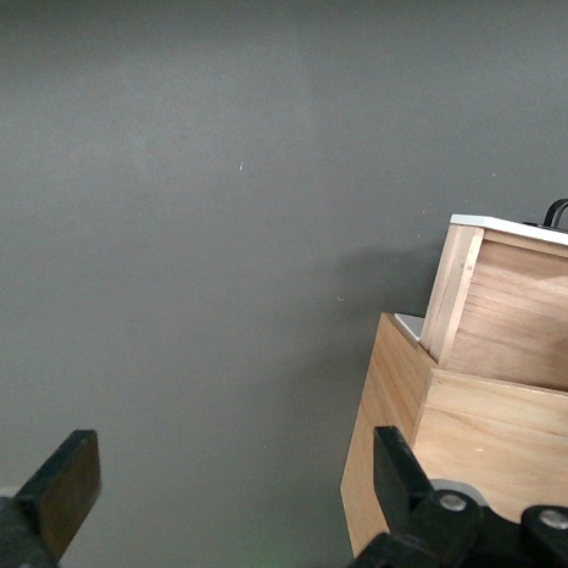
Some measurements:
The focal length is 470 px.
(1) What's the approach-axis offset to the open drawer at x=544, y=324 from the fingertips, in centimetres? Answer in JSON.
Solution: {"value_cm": 30.2}
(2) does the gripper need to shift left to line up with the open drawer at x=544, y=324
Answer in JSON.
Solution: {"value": false}
